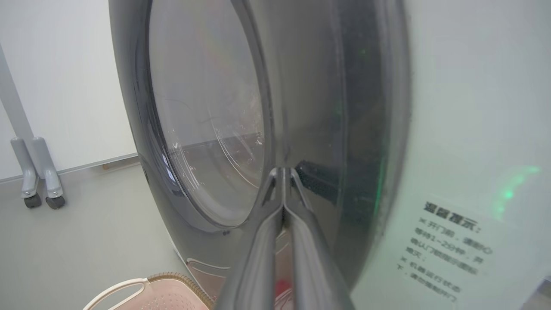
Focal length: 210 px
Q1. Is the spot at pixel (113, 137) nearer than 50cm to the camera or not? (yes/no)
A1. No.

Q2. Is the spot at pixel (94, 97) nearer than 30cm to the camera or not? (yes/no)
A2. No.

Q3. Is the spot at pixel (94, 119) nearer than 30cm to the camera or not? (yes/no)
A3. No.

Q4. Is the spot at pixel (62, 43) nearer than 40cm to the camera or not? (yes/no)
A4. No.

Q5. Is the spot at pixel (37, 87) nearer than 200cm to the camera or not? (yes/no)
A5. Yes.

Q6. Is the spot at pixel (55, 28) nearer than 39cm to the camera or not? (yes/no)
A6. No.

